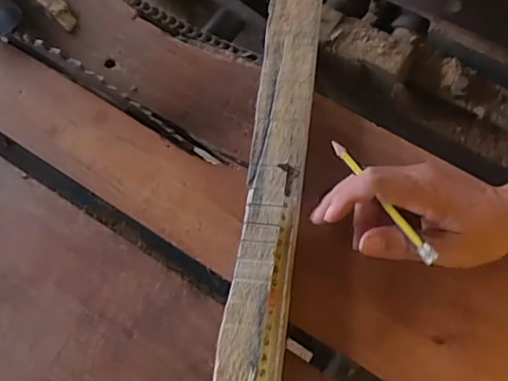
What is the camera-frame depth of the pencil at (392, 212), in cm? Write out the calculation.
Opposite edges: (335, 141), (434, 263)
Physical size parallel to the image plane: about 10.5 cm
Size in pixels = sqrt((434 - 335)^2 + (263 - 141)^2) = 157 px
Focal length: about 530 px
Depth = focal length * physical size / size in pixels = 530 * 10.5 / 157 = 35.4 cm
